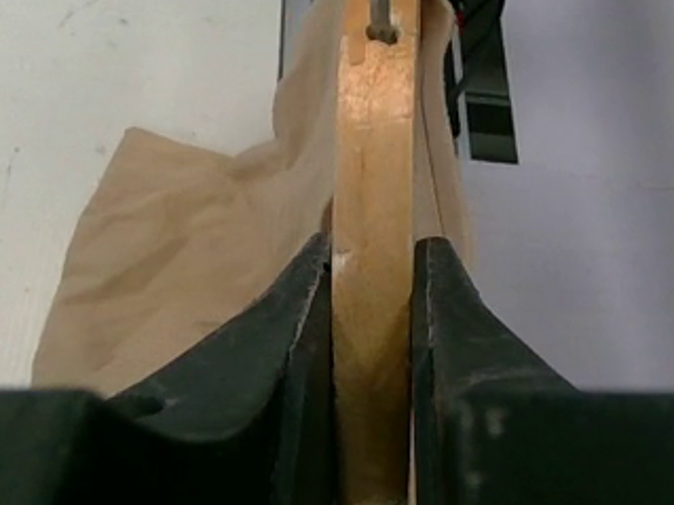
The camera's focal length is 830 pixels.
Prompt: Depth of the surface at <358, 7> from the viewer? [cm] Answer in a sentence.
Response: In this image, the depth of the surface at <358, 7> is roughly 12.3 cm.

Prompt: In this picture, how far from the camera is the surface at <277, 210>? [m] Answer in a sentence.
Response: The surface at <277, 210> lies at roughly 0.516 m from the camera.

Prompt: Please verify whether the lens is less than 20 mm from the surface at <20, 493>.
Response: no

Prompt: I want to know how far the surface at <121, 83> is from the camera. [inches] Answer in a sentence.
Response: The z-distance from the camera to the surface at <121, 83> is 21.5 in.

